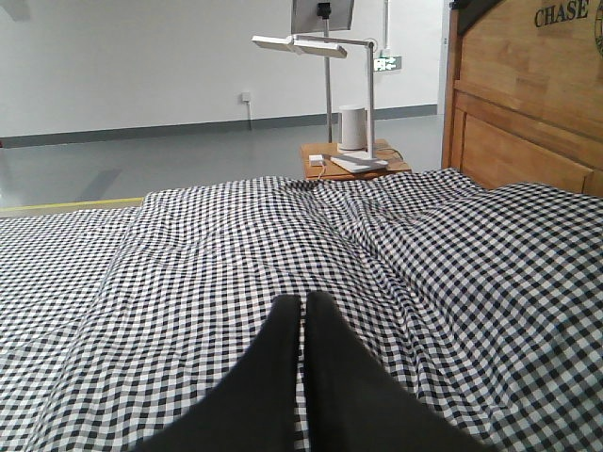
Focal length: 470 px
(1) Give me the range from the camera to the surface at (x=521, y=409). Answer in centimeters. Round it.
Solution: 60 centimeters.
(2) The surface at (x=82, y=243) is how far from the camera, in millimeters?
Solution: 1304 millimeters.
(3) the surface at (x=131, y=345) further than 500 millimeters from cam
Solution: Yes.
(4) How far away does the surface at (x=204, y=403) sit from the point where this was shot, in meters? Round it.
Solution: 0.07 meters.
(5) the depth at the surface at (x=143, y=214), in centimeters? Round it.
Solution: 134 centimeters.
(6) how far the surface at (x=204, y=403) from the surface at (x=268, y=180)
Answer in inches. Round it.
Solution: 54 inches.
